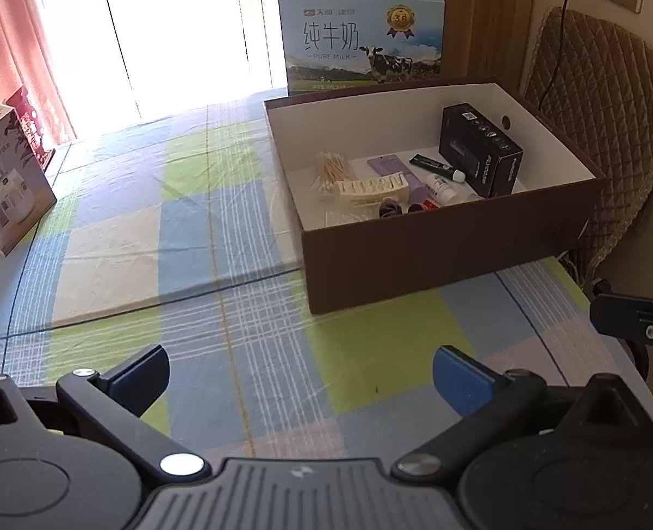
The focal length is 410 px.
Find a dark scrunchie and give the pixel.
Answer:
(391, 207)

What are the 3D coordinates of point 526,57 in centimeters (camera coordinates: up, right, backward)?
(54.9, 54.9, -89.2)

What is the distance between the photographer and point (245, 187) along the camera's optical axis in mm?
557

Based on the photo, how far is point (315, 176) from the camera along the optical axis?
0.559 metres

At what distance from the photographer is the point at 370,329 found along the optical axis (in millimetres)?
404

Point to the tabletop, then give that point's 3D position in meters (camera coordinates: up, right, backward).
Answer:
(201, 252), at (0.015, -0.152, -0.477)

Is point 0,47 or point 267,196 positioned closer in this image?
point 267,196

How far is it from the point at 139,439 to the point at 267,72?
192.5 centimetres

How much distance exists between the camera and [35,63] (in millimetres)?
1093

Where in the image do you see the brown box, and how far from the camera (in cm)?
(446,252), 38.6 cm

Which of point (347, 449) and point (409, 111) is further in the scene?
point (409, 111)

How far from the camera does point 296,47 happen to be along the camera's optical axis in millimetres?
630

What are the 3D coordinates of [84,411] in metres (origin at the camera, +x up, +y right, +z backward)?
(-0.032, -0.052, -0.072)

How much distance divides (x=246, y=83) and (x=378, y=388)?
174.6 centimetres

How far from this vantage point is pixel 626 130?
0.625 metres

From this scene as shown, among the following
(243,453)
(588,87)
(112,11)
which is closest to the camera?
(243,453)

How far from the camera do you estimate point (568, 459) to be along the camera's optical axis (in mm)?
57

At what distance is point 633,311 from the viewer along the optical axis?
0.146 metres

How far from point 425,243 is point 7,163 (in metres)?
0.569

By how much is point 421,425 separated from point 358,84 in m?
0.576
